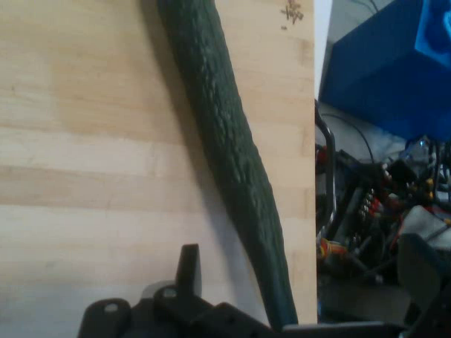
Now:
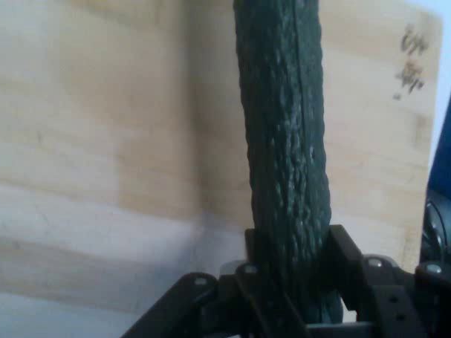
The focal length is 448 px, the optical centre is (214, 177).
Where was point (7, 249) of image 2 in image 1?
[3, 176]
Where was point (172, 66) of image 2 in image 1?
[106, 22]
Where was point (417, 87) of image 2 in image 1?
[299, 18]
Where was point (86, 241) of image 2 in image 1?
[63, 163]
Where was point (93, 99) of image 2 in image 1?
[48, 55]
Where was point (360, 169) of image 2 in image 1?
[263, 87]
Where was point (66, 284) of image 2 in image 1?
[53, 196]
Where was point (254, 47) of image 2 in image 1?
out of view
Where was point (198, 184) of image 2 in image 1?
[141, 112]
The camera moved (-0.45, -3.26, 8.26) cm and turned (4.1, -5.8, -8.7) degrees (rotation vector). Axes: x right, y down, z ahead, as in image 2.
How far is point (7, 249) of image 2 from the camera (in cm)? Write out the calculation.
Match in image 1: (3, 176)
Lens distortion: small
Without the rotation = (3, 176) rotated by (-4.1, 5.8, 8.7) degrees = (56, 180)
Shift in y = 180 - 249 = -69 px
Pixels from centre = 180 - 177 = 3 px
Depth = (focal length * move down - pixels from centre * move ahead) / shift = (448 * (-3.26) - 3 * 8.26) / (-69) = (-1460.48 - 24.78) / (-69) = -1485.26 / (-69) = 21.5 cm
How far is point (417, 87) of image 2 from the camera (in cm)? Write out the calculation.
Match in image 1: (299, 18)
Lens distortion: small
Without the rotation = (299, 18) rotated by (-4.1, 5.8, 8.7) degrees = (366, 67)
Shift in x = 366 - 417 = -51 px
Pixels from centre = 366 - 214 = 152 px
Depth = (focal length * move right - pixels from centre * move ahead) / shift = (448 * (-0.45) - 152 * 8.26) / (-51) = (-201.6 - 1255.52) / (-51) = -1457.12 / (-51) = 28.6 cm
